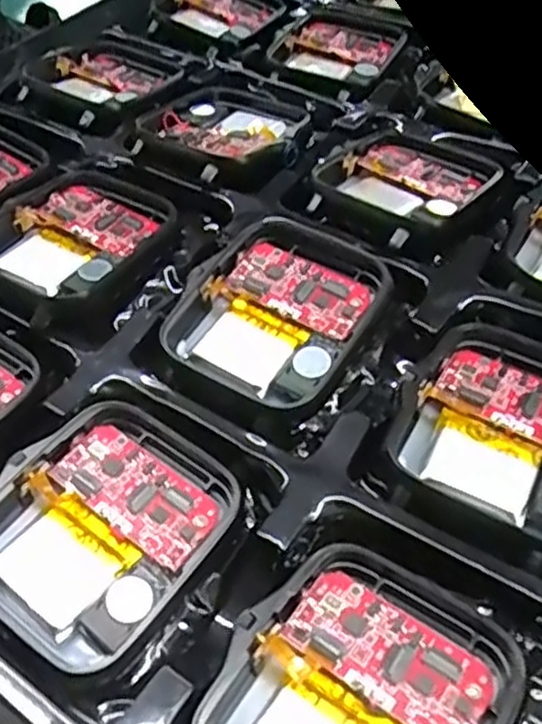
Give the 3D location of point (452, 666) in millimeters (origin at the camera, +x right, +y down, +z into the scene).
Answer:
(27, 45, 112)

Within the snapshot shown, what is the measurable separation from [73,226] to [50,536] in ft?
0.262

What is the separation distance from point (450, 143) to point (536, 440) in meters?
0.098

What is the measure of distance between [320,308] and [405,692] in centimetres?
7.6

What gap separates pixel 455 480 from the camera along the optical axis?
0.131 metres

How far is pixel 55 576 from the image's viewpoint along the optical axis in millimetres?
120

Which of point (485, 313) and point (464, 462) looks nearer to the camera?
point (464, 462)

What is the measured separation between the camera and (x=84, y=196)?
7.09 inches

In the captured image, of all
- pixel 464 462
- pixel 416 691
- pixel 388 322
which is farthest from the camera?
pixel 388 322

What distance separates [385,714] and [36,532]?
63 millimetres

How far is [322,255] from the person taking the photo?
0.164m

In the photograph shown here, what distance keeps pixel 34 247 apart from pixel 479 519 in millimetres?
115

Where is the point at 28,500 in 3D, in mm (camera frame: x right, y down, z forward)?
(-44, 25, 130)

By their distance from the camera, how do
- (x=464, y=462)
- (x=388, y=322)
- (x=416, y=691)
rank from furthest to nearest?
(x=388, y=322) > (x=464, y=462) > (x=416, y=691)

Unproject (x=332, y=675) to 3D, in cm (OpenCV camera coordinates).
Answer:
(0.9, 4.7, 11.1)

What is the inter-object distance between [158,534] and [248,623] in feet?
0.073

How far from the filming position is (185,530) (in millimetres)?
126

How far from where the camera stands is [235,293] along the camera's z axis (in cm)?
15.9

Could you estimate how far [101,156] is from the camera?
194mm

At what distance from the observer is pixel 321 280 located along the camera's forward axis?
158 millimetres

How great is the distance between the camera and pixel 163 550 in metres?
0.124

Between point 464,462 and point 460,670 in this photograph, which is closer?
point 460,670
